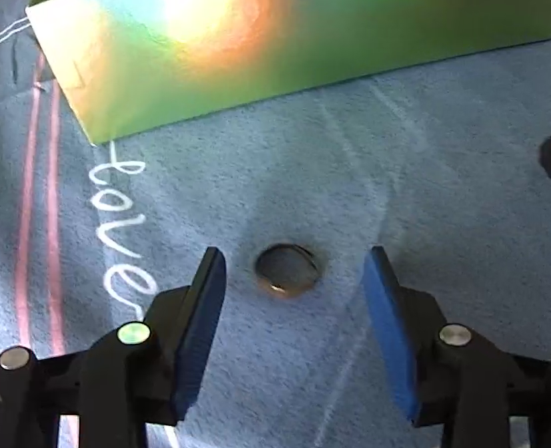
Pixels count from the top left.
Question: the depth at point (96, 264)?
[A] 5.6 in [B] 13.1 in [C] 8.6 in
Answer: A

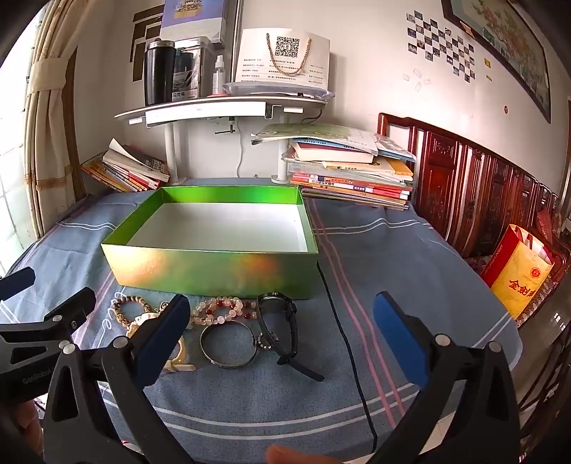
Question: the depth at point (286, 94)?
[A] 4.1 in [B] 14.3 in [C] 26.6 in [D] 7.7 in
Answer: B

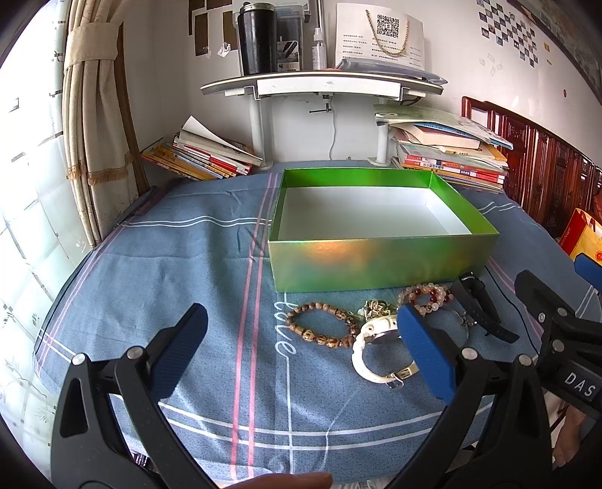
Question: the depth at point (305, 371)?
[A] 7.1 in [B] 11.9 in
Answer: A

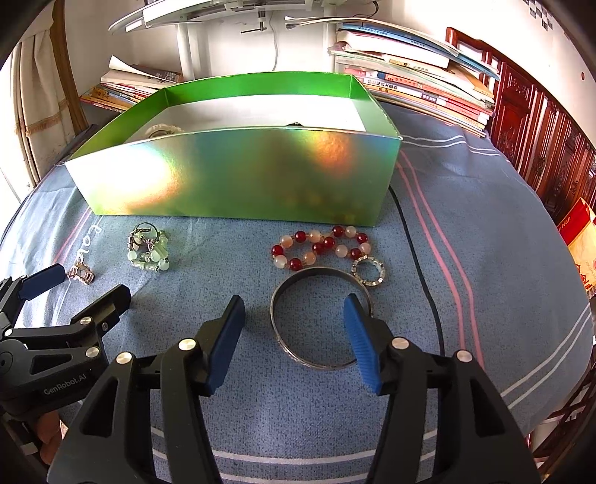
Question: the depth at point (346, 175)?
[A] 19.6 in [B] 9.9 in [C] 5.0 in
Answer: C

